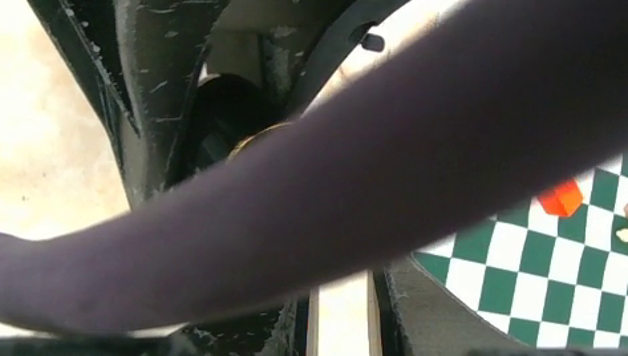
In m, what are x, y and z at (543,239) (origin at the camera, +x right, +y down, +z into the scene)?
(0.200, 0.054, 0.487)

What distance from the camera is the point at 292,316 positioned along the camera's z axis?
8.3 cm

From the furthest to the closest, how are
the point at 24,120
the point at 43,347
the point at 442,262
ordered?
the point at 442,262, the point at 24,120, the point at 43,347

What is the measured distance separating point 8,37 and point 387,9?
259 mm

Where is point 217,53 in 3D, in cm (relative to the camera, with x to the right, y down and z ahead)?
(-2.8, -3.7, 17.1)

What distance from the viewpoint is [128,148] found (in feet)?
0.529

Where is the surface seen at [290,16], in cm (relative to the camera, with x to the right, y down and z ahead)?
(-0.6, -4.0, 14.3)

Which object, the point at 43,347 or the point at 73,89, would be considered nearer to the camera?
the point at 43,347

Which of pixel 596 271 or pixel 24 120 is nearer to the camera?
pixel 24 120

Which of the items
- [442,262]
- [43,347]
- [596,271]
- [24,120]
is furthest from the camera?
[596,271]

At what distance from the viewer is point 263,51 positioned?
0.154 meters

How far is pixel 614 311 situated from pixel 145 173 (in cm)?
51.7

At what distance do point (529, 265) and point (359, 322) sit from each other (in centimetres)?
16.7

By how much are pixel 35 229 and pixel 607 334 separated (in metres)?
0.487

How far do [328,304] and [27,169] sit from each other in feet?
0.675

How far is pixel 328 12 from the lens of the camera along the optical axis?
0.131 meters

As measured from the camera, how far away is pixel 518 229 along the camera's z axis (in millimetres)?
474

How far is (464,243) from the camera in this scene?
0.449 metres

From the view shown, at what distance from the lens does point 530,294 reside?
48.2 cm

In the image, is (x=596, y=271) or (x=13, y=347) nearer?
(x=13, y=347)

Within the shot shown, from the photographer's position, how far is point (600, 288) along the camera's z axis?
521 mm

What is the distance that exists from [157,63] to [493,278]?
403 millimetres

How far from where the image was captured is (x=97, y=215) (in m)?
0.337
